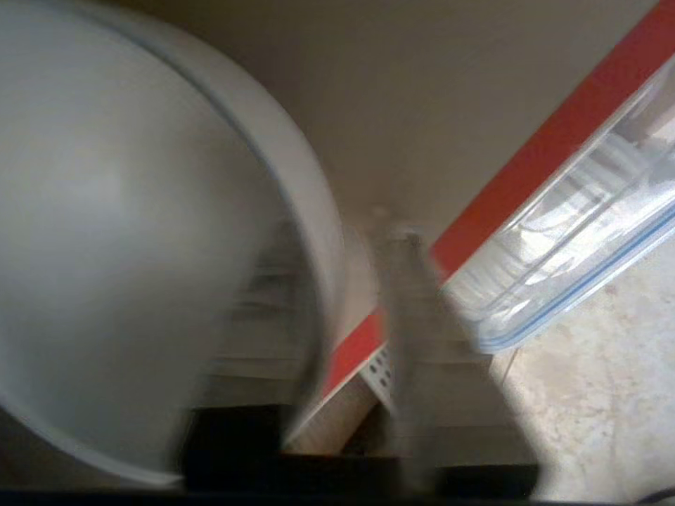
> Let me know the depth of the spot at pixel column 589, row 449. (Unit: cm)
around 64.8 centimeters
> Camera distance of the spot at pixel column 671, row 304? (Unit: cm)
around 55.3 centimeters
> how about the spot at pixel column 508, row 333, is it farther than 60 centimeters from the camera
no
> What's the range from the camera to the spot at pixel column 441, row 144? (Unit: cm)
around 11.5 centimeters
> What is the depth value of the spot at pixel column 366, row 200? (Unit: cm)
around 12.4 centimeters
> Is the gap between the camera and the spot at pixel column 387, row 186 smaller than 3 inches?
no
